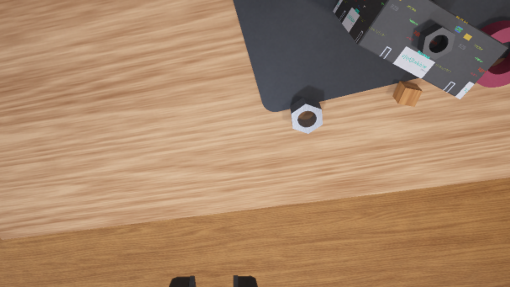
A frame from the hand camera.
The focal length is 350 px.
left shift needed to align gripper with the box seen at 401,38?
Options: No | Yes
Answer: No
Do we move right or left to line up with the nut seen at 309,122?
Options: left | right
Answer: right
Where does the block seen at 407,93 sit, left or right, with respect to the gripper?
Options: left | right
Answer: right
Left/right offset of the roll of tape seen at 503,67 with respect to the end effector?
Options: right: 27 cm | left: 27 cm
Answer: right: 27 cm
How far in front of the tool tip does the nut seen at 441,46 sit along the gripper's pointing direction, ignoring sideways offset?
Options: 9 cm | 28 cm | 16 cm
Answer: 16 cm
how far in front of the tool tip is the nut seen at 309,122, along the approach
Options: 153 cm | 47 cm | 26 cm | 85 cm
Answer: 26 cm
